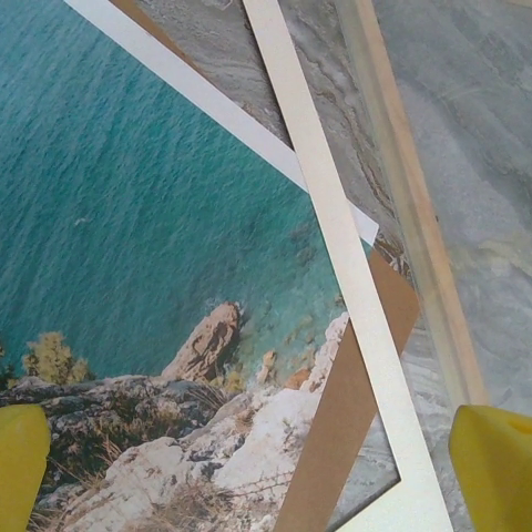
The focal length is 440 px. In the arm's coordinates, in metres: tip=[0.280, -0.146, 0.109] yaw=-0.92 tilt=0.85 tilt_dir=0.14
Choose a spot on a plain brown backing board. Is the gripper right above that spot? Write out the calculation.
Plain brown backing board: pixel (346, 410)
Spot straight below the gripper: (136, 410)
Offset right in the image ≈ 0.107 m
Offset up in the image ≈ -0.003 m
Image right, in the arm's axes = (cos(yaw), sin(yaw)) = (cos(-0.92), sin(-0.92)) = (0.606, -0.796)
Image up, in the arm's axes = (-sin(yaw), cos(yaw)) = (0.796, 0.606)
Move = offset right · image right + offset up · image up = 0.107 · (0.606, -0.796) + (-0.003) · (0.796, 0.606) = (0.062, -0.087) m
New position = tip + move = (0.280, -0.146) + (0.062, -0.087) = (0.342, -0.233) m
Length of the move = √(0.062² + (-0.087)²) = 0.107 m
Lined up (within 0.02 m)? 0.107 ≥ 0.02, so no
